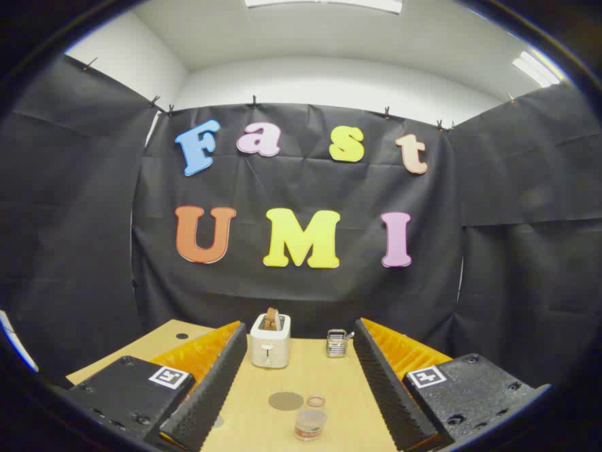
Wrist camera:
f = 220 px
The surface at (407, 234) is how far from the camera?
1.030 m

How much distance separates the camera from the round grey coaster located at (285, 400)?
0.434 m

I'd like the distance from the camera to the surface at (178, 218).
1.032 m

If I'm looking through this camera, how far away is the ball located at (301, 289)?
I can't tell, because I don't see any ball.

How far does the white toaster lie from the point of view of this shot?
0.596 m

